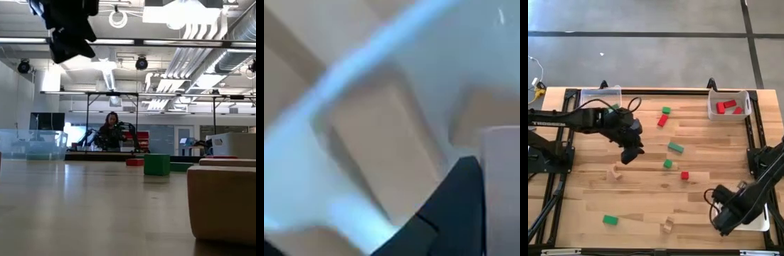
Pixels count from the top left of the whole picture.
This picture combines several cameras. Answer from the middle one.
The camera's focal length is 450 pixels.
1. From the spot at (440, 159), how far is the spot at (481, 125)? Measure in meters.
0.028 meters.
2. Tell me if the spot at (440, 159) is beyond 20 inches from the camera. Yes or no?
No.
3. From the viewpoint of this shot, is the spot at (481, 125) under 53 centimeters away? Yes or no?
Yes.
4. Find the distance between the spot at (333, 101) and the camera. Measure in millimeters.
224 millimeters.
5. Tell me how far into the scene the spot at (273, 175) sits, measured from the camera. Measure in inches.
9.7 inches.
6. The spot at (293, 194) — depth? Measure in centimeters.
25.3 centimeters.
